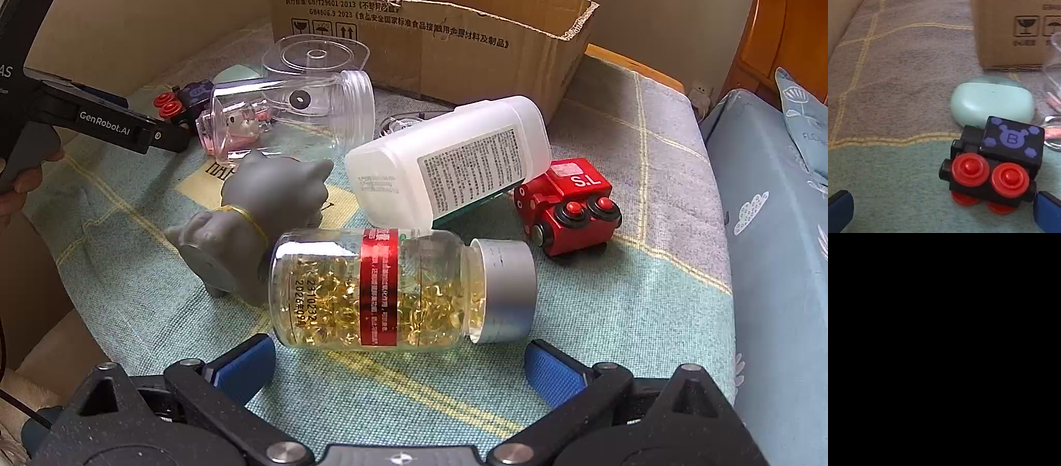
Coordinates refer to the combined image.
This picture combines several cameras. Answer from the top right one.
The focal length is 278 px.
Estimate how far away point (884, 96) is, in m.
0.229
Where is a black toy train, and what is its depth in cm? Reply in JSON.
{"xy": [993, 164], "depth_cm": 14.7}
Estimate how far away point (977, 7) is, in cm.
19.3
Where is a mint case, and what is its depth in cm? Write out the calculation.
Location: (992, 105)
Edges: (949, 104), (1033, 97)
Size in pixels = sqrt((1033 - 949)^2 + (104 - 97)^2) = 84 px
True size: about 6.0 cm
Distance from the camera = focal length * true size / size in pixels = 278 * 6.0 / 84 = 19.9 cm
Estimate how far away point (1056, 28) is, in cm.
20.3
